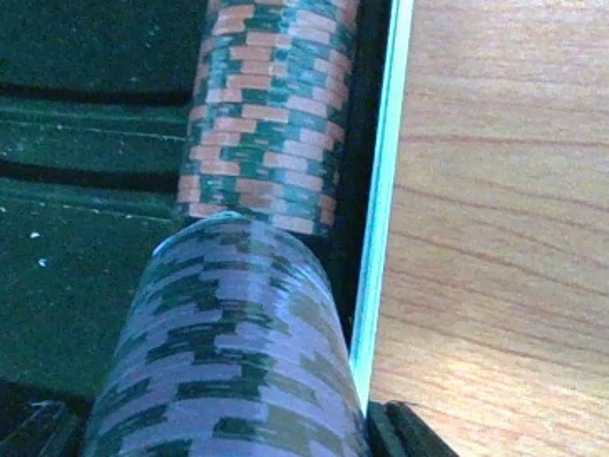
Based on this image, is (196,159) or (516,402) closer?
(196,159)

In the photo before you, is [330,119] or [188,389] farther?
[330,119]

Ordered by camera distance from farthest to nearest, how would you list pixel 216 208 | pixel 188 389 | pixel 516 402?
pixel 516 402
pixel 216 208
pixel 188 389

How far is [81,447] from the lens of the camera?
0.080 meters

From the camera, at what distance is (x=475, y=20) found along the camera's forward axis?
190 mm

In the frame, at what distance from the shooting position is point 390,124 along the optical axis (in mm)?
156

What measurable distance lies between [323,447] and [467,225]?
0.118 m

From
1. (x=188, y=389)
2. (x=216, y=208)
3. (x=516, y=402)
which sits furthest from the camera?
(x=516, y=402)

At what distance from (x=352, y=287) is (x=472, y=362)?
1.74 inches

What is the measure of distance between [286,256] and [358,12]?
8.0 centimetres

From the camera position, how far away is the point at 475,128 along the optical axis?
0.611 ft

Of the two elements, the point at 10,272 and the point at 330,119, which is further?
the point at 10,272

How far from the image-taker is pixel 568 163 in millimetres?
182

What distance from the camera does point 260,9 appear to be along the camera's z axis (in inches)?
6.01

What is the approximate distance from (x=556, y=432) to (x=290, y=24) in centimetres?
12.0

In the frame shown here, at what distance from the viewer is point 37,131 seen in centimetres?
19.3

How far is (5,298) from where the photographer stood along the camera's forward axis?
18.7cm

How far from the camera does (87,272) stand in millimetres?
185

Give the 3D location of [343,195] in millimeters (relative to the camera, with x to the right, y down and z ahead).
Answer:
(9, -8, 159)

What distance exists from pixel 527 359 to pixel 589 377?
15 mm

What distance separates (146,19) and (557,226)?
0.428 ft

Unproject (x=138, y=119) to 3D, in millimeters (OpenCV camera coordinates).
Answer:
(-47, -31, 181)

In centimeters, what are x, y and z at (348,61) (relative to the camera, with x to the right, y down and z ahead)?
(1.0, -4.1, 16.1)
